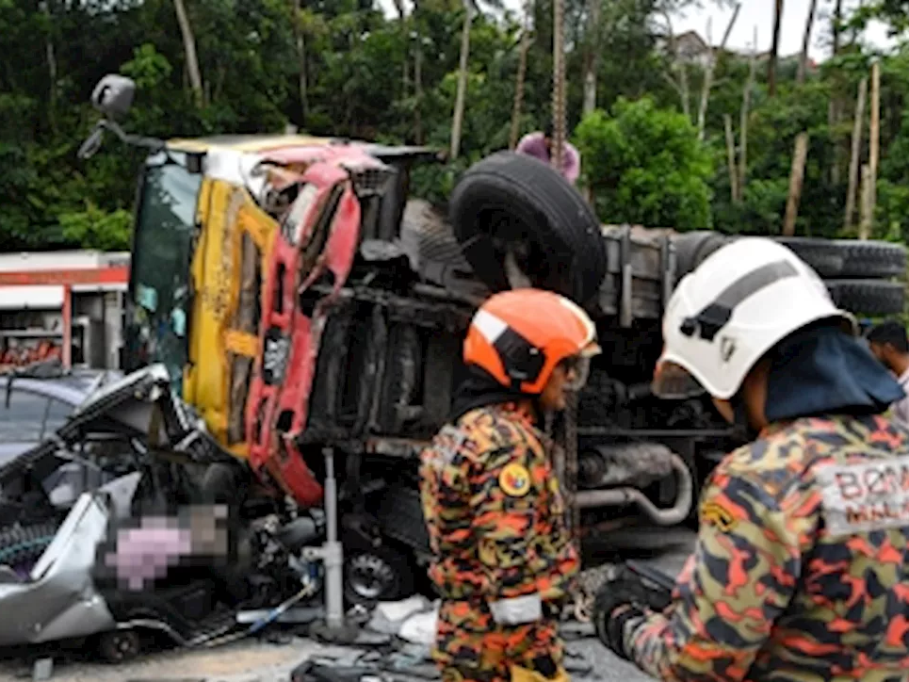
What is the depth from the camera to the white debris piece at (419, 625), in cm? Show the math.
Edges: (397, 633), (436, 633)
True size across the line of sight ≈ 20.7 cm
Apparent size = 436 − 397 = 39 px
Focal length ≈ 1210 px
Depth = focal length × true size ÷ apparent size = 1210 × 20.7 ÷ 39 = 642.2 cm
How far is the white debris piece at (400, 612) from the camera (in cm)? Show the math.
Edges: (373, 630), (419, 595)
True size across the line of sight ≈ 31.7 cm
Apparent size = √((419 − 373)² + (630 − 595)²) = 58 px
Depth = focal length × true size ÷ apparent size = 1210 × 31.7 ÷ 58 = 661.3 cm
